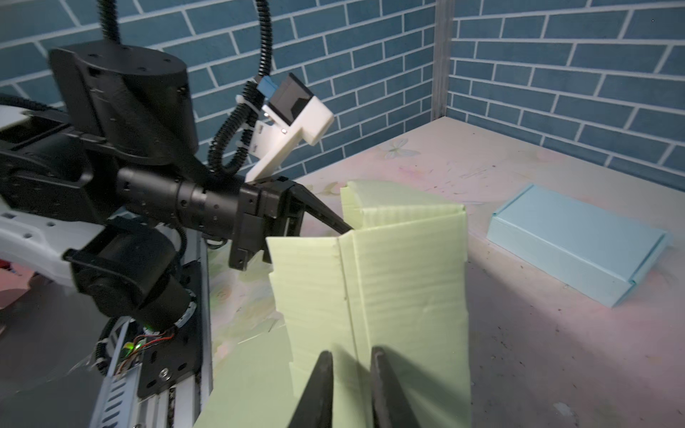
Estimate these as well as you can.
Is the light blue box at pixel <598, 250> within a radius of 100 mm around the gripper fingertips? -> no
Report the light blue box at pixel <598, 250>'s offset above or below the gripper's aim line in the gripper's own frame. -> down 64 mm
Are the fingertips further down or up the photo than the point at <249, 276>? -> down
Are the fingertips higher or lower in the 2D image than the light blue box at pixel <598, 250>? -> lower
